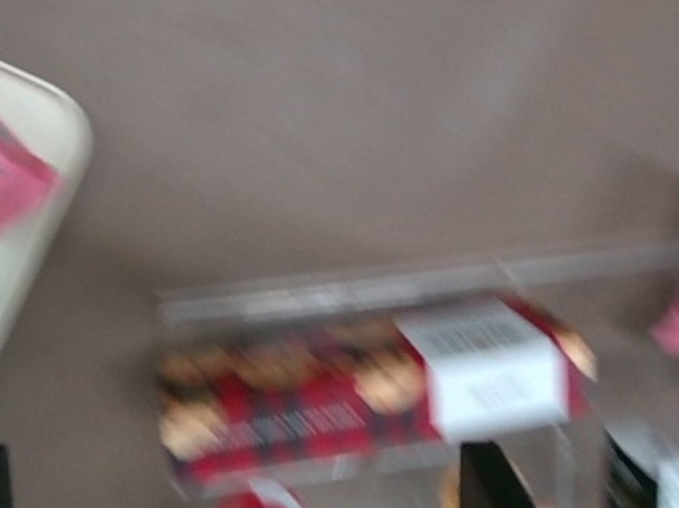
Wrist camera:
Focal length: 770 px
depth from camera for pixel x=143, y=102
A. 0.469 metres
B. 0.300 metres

A.

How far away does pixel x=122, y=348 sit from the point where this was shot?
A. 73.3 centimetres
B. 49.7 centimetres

B.

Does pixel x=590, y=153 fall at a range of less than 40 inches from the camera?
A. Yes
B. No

A.

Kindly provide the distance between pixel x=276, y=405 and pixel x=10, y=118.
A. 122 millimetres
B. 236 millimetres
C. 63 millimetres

B.

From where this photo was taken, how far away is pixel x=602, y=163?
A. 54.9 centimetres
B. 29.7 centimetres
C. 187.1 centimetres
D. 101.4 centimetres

A.

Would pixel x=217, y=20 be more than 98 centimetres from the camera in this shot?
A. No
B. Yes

A.

